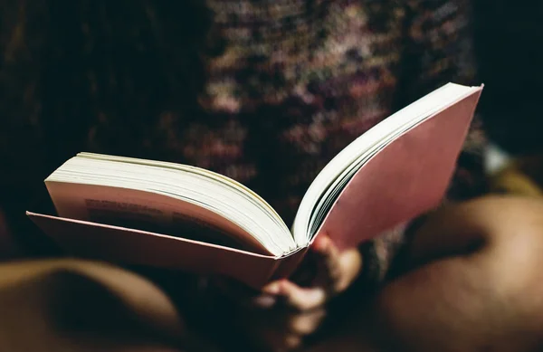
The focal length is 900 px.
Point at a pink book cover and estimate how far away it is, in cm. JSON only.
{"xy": [346, 223], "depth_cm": 53.0}
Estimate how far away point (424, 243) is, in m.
0.632
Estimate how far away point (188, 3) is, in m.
0.583
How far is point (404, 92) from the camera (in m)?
0.655
